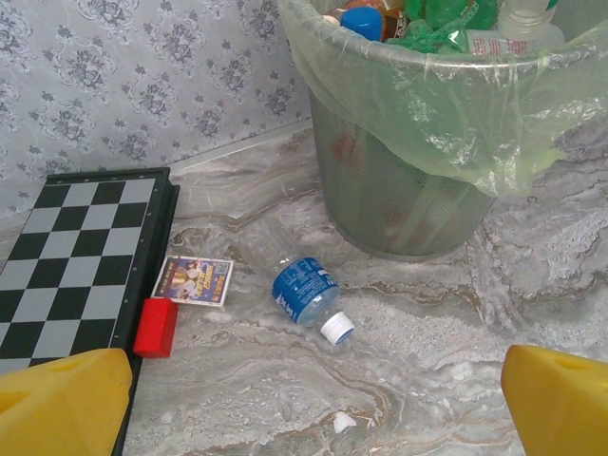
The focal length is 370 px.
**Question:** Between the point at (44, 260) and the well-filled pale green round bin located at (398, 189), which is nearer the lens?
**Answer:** The well-filled pale green round bin located at (398, 189).

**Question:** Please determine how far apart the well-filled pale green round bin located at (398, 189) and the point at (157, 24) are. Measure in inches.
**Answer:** 13.9 inches.

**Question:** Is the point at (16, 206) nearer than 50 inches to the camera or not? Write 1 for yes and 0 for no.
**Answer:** 1

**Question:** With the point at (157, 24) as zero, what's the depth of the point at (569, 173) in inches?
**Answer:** 2.9 inches.

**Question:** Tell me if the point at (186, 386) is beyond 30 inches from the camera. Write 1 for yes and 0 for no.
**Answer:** 0

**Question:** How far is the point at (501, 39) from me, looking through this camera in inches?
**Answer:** 12.7 inches.

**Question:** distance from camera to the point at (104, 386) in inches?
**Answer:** 3.3 inches.

